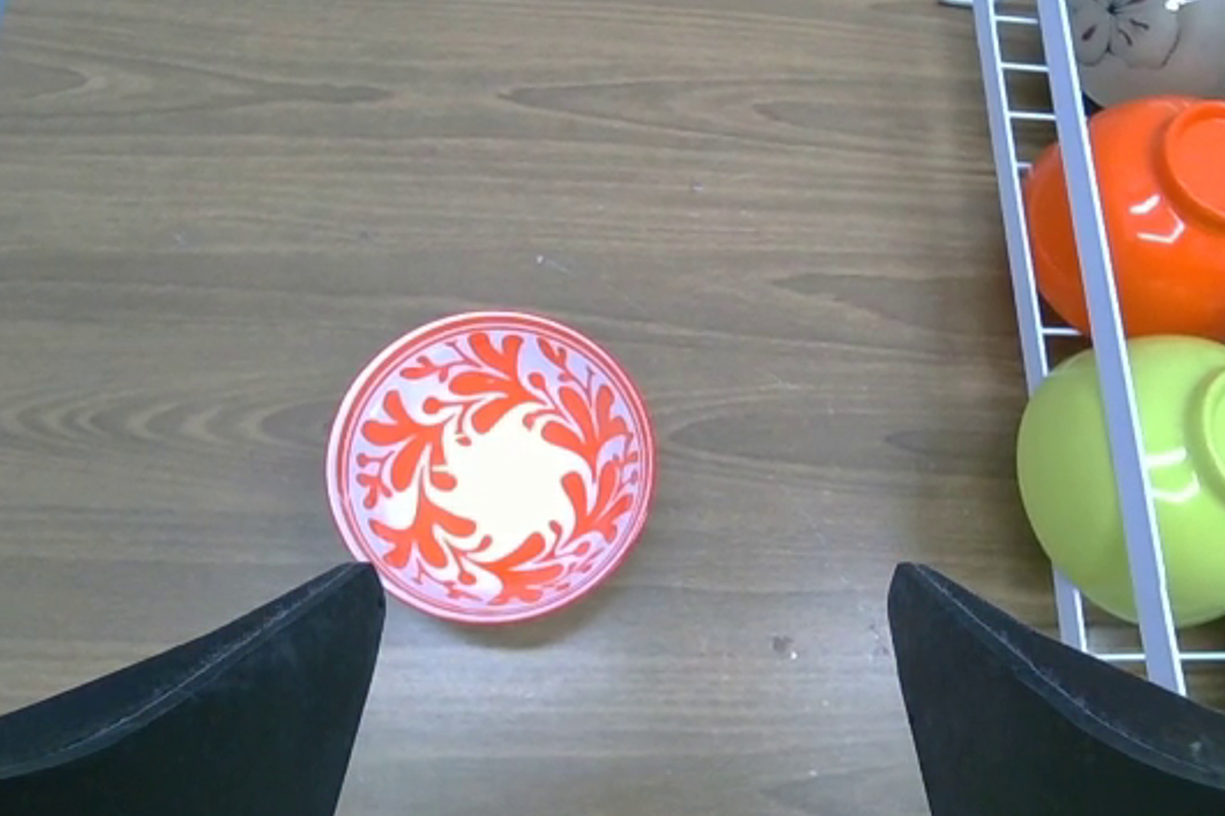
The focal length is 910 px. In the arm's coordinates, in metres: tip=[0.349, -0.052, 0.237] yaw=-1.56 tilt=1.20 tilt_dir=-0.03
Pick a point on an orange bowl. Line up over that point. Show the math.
Orange bowl: pixel (1203, 246)
Spot straight below the gripper: (594, 693)
Error right in the picture: about 0.217 m
Error up in the picture: about 0.154 m
Picture right, in the arm's axes = (cos(yaw), sin(yaw)) = (cos(-1.56), sin(-1.56)) = (0.011, -1.000)
Picture up, in the arm's axes = (-sin(yaw), cos(yaw)) = (1.000, 0.011)
Move = error right * picture right + error up * picture up = 0.217 * (0.011, -1.000) + 0.154 * (1.000, 0.011) = (0.156, -0.215) m
Target = tip + move = (0.349, -0.052) + (0.156, -0.215) = (0.505, -0.267) m
Distance to move = sqrt(0.156^2 + (-0.215)^2) = 0.266 m
Lined up already (within 0.02 m)? 0.266 >= 0.02, so no
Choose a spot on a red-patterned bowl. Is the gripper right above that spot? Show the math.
Red-patterned bowl: pixel (493, 447)
Spot straight below the gripper: (594, 693)
Error right in the picture: about -0.044 m
Error up in the picture: about 0.094 m
Picture right, in the arm's axes = (cos(yaw), sin(yaw)) = (cos(-1.56), sin(-1.56)) = (0.011, -1.000)
Picture up, in the arm's axes = (-sin(yaw), cos(yaw)) = (1.000, 0.011)
Move = error right * picture right + error up * picture up = -0.044 * (0.011, -1.000) + 0.094 * (1.000, 0.011) = (0.094, 0.045) m
Target = tip + move = (0.349, -0.052) + (0.094, 0.045) = (0.443, -0.007) m
Distance to move = sqrt(0.094^2 + 0.045^2) = 0.104 m
Lined up (within 0.02 m)? 0.104 >= 0.02, so no
